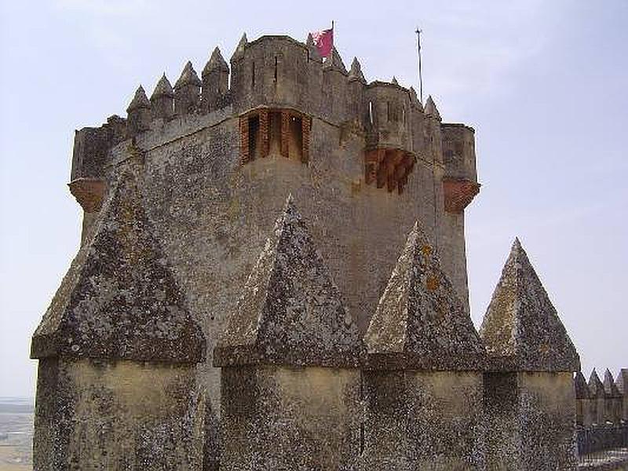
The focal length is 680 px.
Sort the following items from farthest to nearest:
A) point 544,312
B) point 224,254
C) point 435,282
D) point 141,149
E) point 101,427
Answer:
point 141,149 → point 224,254 → point 544,312 → point 435,282 → point 101,427

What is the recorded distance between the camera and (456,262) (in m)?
19.8

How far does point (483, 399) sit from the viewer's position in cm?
709

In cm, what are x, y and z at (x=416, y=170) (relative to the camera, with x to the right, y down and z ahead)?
(279, -176, 1850)

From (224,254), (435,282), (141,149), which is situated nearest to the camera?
(435,282)

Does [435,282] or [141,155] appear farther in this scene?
[141,155]

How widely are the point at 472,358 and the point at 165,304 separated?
3.06 metres

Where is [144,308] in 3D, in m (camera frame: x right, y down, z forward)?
(-1.48, 0.63, 5.93)

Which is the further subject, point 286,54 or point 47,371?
point 286,54

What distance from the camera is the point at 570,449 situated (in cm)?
839

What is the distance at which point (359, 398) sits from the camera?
6.07 m

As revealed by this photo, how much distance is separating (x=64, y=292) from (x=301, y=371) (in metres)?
2.19

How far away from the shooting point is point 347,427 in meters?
5.88

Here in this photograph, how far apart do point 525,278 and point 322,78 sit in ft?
28.8

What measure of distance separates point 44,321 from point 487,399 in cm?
499

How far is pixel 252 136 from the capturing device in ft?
49.3

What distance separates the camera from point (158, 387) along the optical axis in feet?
19.3

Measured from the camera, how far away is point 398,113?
55.8ft

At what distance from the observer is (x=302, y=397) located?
5.67 metres

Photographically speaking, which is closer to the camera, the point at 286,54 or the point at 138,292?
the point at 138,292

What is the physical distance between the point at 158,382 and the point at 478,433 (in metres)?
3.21

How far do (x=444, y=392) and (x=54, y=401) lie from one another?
354 centimetres

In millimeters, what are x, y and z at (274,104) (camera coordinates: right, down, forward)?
(-850, -2803, 14562)
